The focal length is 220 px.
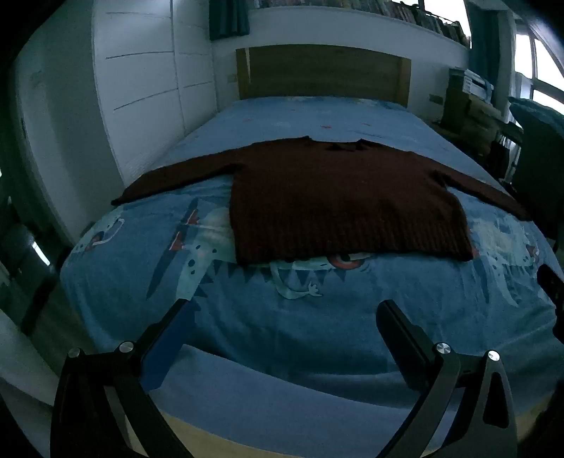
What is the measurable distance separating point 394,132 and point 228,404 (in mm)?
1057

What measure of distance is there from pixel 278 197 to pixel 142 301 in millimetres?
276

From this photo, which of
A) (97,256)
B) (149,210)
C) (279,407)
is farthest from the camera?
(149,210)

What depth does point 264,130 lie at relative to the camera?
0.765 m

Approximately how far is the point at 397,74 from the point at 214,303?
208.8cm

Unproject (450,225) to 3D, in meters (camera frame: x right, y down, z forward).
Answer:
(0.297, -0.017, 0.301)

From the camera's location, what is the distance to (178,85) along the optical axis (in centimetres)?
112.7

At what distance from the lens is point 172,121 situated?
1.161 m

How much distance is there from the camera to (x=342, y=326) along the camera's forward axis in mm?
216

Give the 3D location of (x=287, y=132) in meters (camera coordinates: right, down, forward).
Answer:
(0.018, -0.378, 0.738)

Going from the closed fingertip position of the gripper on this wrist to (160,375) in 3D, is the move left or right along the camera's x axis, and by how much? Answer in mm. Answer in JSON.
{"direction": "left", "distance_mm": 54}

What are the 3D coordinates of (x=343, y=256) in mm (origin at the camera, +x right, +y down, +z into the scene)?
(83, 29, 288)

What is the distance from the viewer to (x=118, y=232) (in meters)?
0.377

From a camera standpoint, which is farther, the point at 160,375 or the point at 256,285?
the point at 256,285

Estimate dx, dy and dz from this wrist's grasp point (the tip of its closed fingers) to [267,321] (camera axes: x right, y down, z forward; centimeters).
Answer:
(-1.7, 6.3, 10.1)

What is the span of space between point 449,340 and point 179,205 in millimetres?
511

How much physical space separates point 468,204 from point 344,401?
1.629ft

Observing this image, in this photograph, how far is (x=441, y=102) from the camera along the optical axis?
137.6cm

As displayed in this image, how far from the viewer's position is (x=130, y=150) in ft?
2.844

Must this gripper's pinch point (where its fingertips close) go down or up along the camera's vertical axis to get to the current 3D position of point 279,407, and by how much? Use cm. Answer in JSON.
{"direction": "down", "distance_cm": 11.2}

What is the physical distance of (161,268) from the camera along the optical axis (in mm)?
295

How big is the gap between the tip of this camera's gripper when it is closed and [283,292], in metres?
0.130

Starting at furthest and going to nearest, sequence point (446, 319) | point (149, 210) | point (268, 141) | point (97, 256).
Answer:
point (268, 141) > point (149, 210) > point (97, 256) > point (446, 319)

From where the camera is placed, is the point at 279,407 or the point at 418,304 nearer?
the point at 279,407

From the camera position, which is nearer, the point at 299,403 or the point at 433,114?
the point at 299,403

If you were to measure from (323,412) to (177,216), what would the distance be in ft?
1.281

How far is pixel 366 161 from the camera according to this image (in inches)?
18.54
